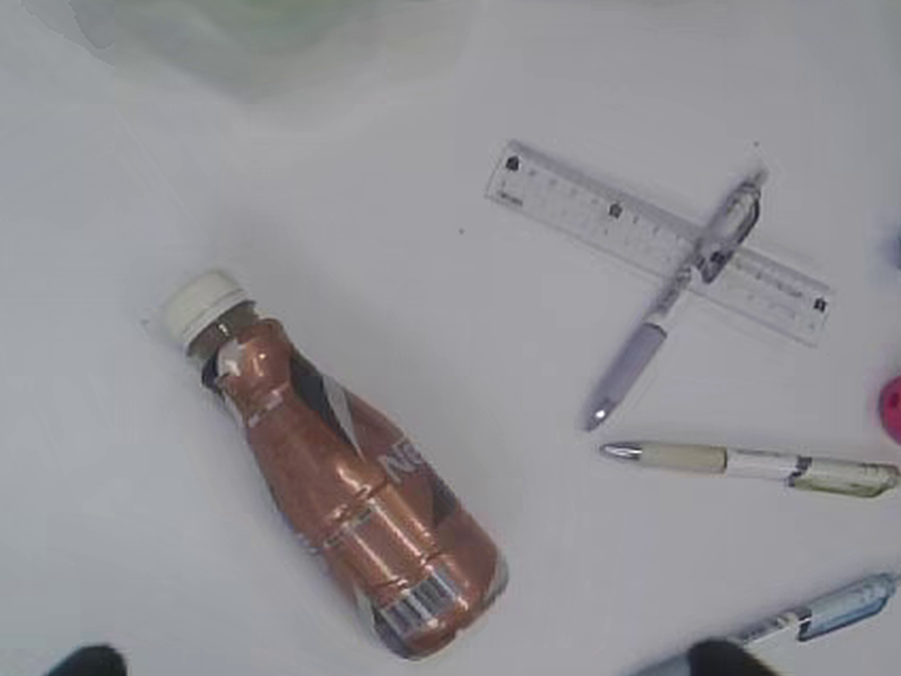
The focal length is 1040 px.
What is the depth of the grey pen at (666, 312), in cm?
49.3
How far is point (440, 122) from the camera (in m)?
0.46
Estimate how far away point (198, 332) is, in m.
0.39
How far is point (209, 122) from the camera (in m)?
0.44
